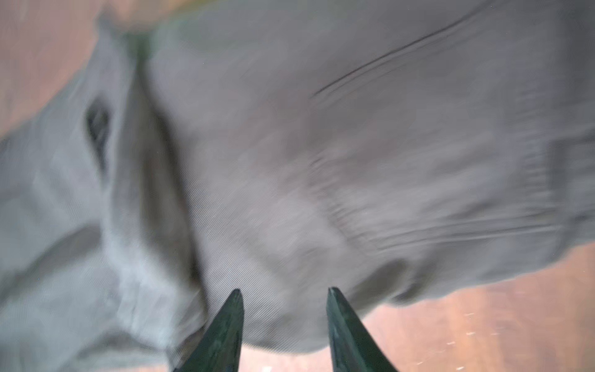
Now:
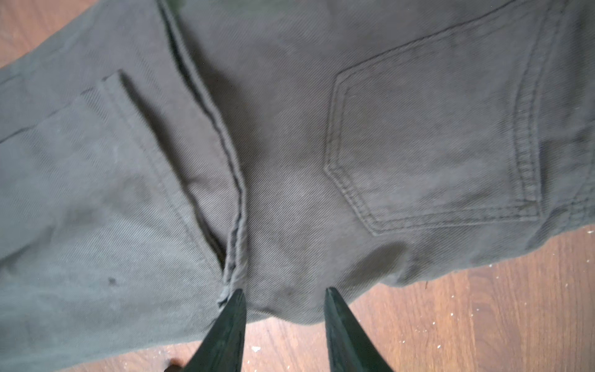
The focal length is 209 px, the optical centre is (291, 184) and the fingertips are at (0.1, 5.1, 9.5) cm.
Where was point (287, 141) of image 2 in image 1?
[269, 168]
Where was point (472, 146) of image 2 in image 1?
[468, 153]
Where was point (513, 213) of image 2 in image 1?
[525, 223]
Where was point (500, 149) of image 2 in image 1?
[501, 154]
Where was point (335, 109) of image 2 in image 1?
[315, 131]
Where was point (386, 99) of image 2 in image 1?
[368, 113]
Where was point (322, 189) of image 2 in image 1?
[314, 210]
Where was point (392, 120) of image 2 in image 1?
[377, 134]
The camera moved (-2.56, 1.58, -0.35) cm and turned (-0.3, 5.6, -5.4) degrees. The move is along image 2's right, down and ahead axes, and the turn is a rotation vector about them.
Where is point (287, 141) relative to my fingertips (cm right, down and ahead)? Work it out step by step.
Same point in image 1: (269, 168)
Lens distortion: small
Corrected for the turn = (269, 168) rotated by (0.3, -5.6, 5.4) degrees = (250, 164)
Shift in x = 250 - 287 = -37 px
Pixels from centre = 250 - 291 = -41 px
Depth = (focal length * move right - pixels from centre * move ahead) / shift = (209 * (-2.56) - (-41) * (-0.35)) / (-37) = (-535.04 - 14.35) / (-37) = -549.39 / (-37) = 14.8 cm
Right of the camera ≈ -0.3 cm
Down from the camera ≈ -2.8 cm
Offset = (right, down, depth) - fingertips = (-0.3, -2.8, 14.8) - (0.1, 5.1, 9.5) = (-0.4, -7.9, 5.3) cm
Between the fingers? no
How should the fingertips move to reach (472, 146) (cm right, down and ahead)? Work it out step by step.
Same point in image 1: (468, 153)
Lens distortion: small
Corrected for the turn = (468, 153) rotated by (0.3, -5.6, 5.4) degrees = (438, 169)
Shift in x = 438 - 472 = -34 px
Pixels from centre = 438 - 291 = 147 px
Depth = (focal length * move right - pixels from centre * move ahead) / shift = (209 * (-2.56) - 147 * (-0.35)) / (-34) = (-535.04 - (-51.45)) / (-34) = -483.59 / (-34) = 14.2 cm
Right of the camera ≈ 12.4 cm
Down from the camera ≈ -2.4 cm
Offset = (right, down, depth) - fingertips = (12.4, -2.4, 14.2) - (0.1, 5.1, 9.5) = (12.3, -7.5, 4.7) cm
Between the fingers? no
